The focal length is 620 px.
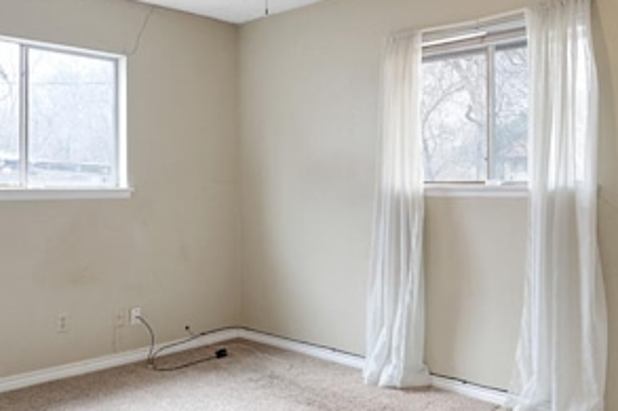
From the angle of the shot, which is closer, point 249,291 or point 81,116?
point 81,116

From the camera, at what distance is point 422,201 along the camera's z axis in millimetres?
3593

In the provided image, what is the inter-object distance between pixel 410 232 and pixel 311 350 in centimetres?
126

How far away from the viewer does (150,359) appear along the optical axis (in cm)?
428

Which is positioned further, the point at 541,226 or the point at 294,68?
the point at 294,68

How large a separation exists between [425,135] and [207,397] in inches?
77.1

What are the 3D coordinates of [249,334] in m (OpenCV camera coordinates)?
(-0.44, 0.97, 4.83)

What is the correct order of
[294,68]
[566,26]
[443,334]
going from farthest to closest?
[294,68] > [443,334] > [566,26]

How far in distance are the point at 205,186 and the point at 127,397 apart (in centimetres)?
165

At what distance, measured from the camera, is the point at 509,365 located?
10.9ft

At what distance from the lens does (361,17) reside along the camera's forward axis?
3.93m

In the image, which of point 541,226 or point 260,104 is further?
point 260,104

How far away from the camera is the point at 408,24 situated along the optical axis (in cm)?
367

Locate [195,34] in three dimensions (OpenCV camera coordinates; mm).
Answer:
(-835, -1274, 4548)

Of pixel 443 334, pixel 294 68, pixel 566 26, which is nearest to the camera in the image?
pixel 566 26

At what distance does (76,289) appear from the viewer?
13.1 ft

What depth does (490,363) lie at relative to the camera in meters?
3.40

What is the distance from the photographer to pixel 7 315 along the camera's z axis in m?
3.70

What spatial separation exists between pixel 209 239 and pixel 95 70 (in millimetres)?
1449

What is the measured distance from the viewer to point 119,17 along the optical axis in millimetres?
4117

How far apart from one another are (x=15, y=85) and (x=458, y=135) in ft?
8.75

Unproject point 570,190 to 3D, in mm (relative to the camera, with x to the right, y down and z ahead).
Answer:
(1261, -75, 2914)

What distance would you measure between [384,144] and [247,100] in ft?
4.82
